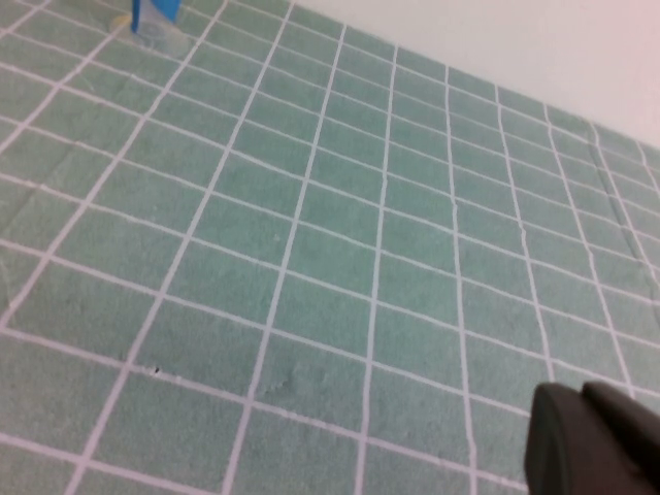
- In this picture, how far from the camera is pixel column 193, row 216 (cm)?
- 31.0 cm
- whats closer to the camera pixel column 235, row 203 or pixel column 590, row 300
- pixel column 235, row 203
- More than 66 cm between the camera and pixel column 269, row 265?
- no
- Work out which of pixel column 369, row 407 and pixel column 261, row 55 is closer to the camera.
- pixel column 369, row 407
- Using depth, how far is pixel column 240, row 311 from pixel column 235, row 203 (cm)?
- 7.4 cm
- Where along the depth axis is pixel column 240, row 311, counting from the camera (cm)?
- 27.7 cm
